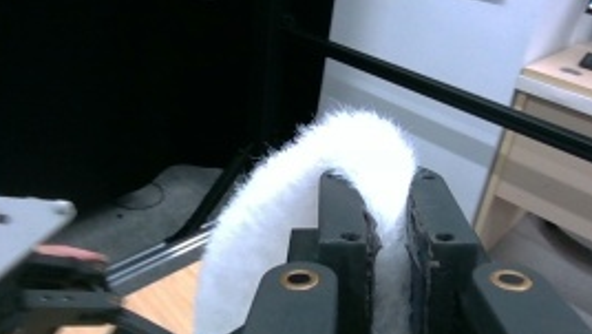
Depth estimate for pixel (506, 80), please. Use meters.
Answer: 1.27 meters.
what's the real distance pixel (82, 224) to pixel (100, 113)
Use meters.
Answer: Somewhere around 0.42 meters.
Find the distance between pixel (478, 74) and the camera. Use meters.
Answer: I'd say 1.33 meters.
Say the depth of pixel (414, 113). Use meters.
Answer: The camera is 1.55 meters from pixel (414, 113).
Determine whether pixel (82, 224) is positioned at a distance of less than 1 meter from the camera.
Answer: no
